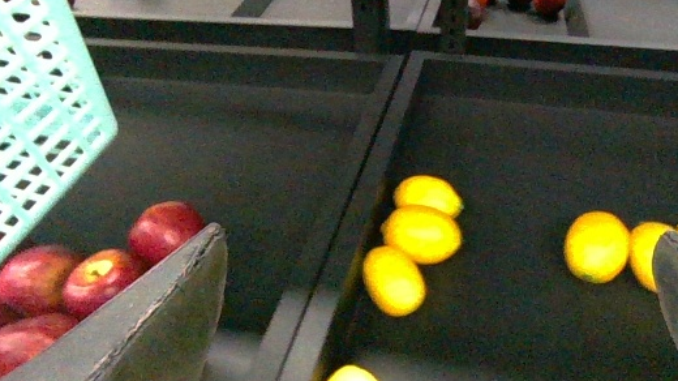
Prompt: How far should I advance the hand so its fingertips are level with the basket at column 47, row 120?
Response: 25.3 centimeters.

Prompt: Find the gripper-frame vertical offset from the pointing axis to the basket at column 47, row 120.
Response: 11.3 centimeters down.

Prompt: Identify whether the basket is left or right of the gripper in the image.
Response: Left.

